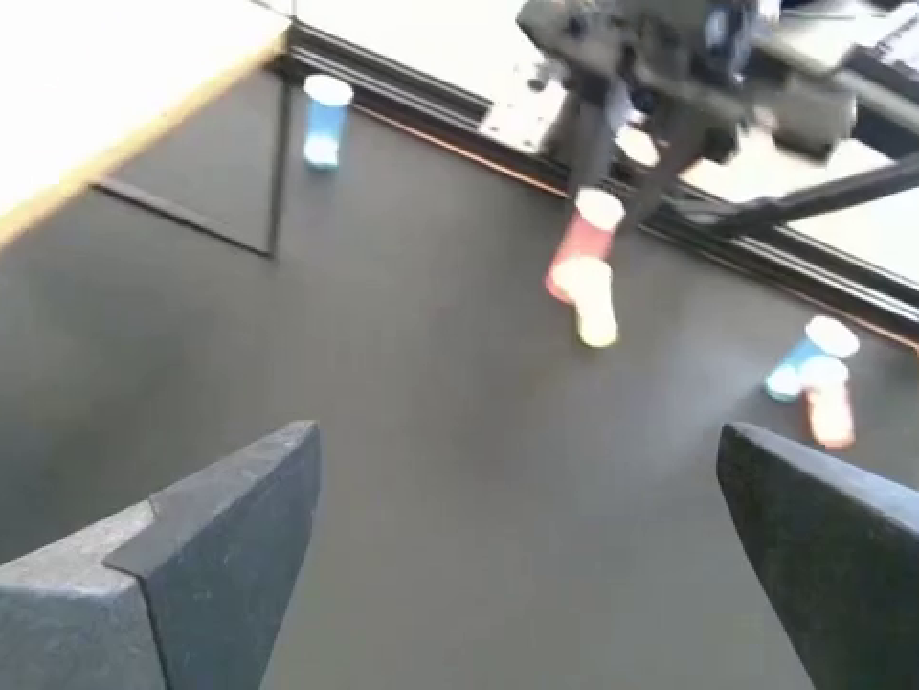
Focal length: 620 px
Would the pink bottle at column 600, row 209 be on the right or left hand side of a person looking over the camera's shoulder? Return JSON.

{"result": "right"}

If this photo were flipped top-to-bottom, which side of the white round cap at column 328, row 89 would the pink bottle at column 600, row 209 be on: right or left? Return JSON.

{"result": "right"}

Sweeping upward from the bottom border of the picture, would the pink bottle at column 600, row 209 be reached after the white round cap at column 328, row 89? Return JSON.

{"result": "no"}

